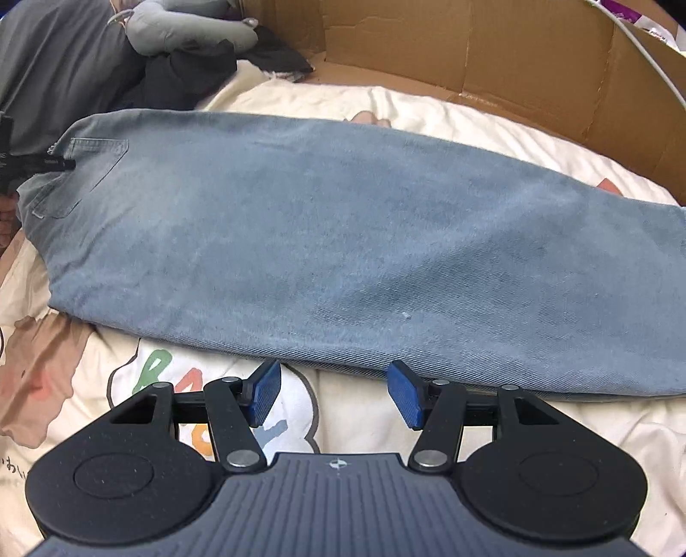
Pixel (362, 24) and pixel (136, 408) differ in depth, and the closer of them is pixel (136, 408).
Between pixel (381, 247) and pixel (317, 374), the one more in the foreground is pixel (317, 374).
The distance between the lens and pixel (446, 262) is 9.0 inches.
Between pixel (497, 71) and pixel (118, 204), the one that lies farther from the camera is pixel (497, 71).
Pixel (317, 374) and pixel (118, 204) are 12.0 inches apart.
